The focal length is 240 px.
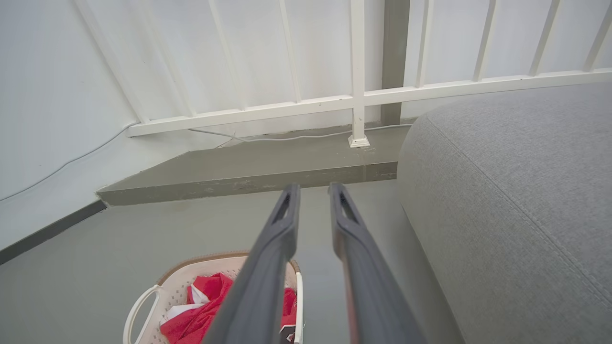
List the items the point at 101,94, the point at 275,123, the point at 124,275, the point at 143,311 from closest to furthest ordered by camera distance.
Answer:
the point at 143,311
the point at 124,275
the point at 101,94
the point at 275,123

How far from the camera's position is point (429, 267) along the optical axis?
0.525 meters

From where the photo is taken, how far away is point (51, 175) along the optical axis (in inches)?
29.87

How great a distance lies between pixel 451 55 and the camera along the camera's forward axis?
0.815 m

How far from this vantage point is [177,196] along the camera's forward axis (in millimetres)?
866

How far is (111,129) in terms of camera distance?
82.9cm

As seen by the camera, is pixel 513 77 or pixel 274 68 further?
pixel 274 68

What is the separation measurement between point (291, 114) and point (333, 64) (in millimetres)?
310

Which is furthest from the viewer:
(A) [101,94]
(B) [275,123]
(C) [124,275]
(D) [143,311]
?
(B) [275,123]

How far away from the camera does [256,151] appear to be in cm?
95.3

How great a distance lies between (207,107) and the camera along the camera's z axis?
1.037 metres

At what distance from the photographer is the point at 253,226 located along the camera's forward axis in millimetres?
712

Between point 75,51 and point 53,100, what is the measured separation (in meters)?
0.168

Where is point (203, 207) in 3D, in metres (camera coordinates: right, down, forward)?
(-0.356, 0.130, 0.821)

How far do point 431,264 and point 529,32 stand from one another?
2.852 feet

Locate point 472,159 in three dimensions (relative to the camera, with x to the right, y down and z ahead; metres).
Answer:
(0.238, -0.015, 0.330)

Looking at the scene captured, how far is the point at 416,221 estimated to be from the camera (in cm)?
46.5

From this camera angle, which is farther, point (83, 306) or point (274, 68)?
point (274, 68)

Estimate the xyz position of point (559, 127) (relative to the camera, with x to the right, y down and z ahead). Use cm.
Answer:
(34.5, -5.8, 30.2)

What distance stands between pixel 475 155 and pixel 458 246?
5.16 inches

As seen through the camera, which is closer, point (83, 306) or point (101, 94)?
point (83, 306)

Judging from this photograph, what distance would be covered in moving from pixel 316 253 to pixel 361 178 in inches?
12.41

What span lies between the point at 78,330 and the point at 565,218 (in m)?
0.911
